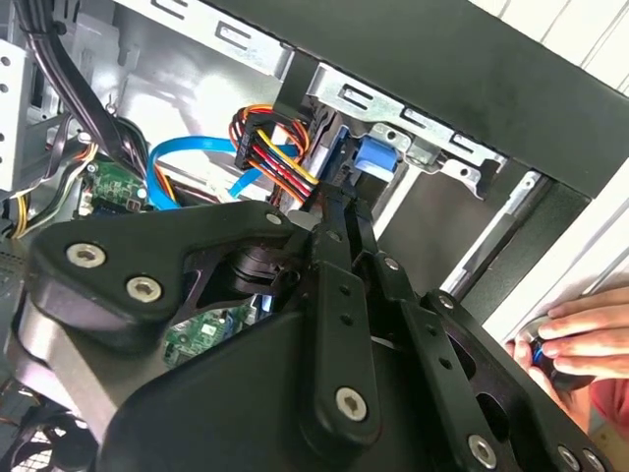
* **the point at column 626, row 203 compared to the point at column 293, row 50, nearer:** the point at column 293, row 50
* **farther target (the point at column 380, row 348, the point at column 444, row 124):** the point at column 444, row 124
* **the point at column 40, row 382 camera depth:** 3.0 inches
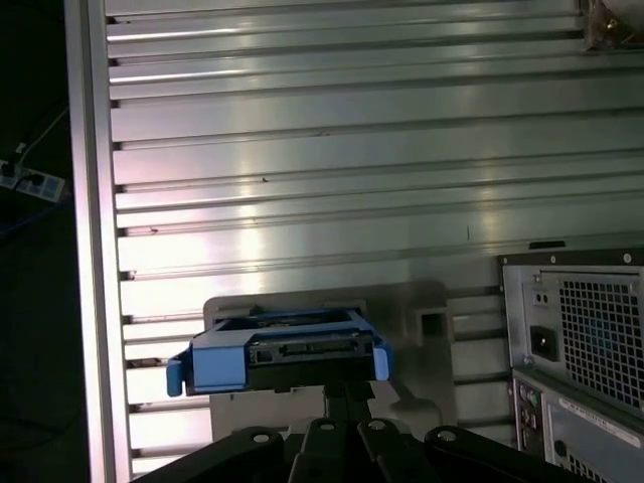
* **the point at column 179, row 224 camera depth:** 14.4 inches
